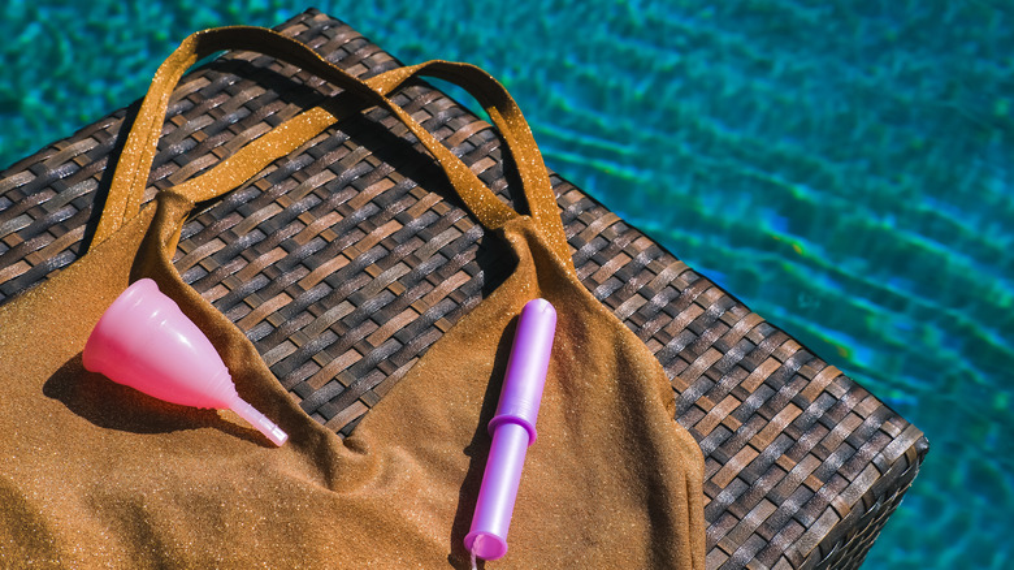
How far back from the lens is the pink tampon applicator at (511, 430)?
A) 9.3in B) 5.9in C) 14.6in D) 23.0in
D
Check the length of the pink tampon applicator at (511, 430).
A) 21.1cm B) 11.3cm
B
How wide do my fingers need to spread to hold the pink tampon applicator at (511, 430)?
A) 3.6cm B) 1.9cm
B
